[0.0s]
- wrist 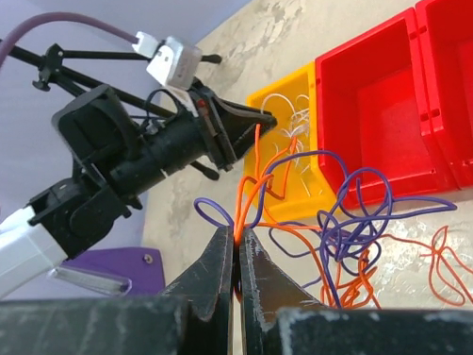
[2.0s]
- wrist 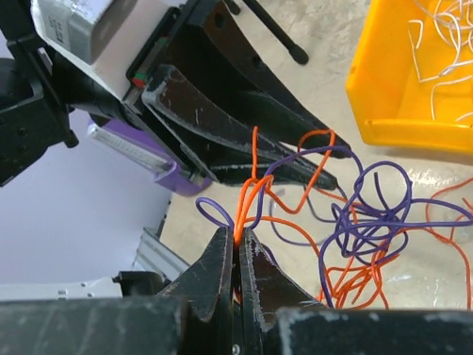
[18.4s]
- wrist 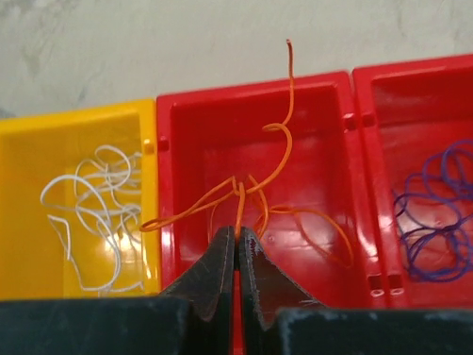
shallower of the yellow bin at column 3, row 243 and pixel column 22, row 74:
yellow bin at column 3, row 243
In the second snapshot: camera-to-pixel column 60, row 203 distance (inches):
26.5
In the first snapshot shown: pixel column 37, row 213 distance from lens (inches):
14.5
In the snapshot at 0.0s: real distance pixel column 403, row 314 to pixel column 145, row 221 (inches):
33.1
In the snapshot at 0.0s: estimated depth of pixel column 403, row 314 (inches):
1.3
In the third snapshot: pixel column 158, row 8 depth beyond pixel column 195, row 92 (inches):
4.6
